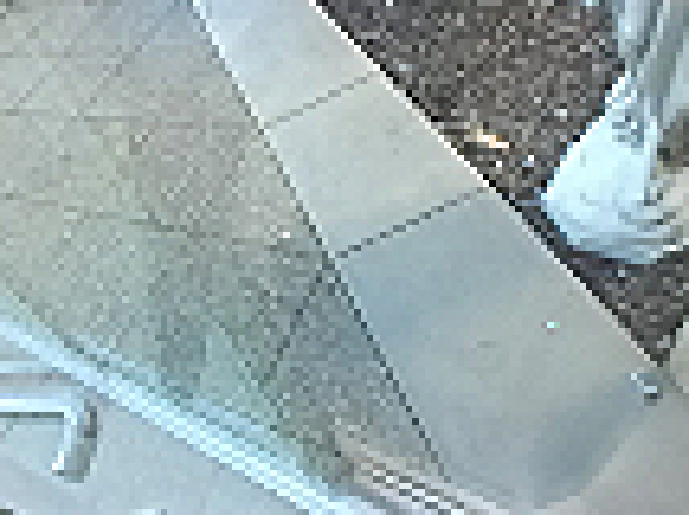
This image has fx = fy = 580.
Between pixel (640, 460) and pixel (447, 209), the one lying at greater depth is pixel (447, 209).
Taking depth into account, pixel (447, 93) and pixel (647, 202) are 70cm apart.
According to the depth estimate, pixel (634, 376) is 117cm from the camera.
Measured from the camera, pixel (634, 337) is 124cm away.
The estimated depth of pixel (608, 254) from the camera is 131cm.
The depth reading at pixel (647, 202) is 122cm.
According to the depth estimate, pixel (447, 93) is 174cm from the camera.
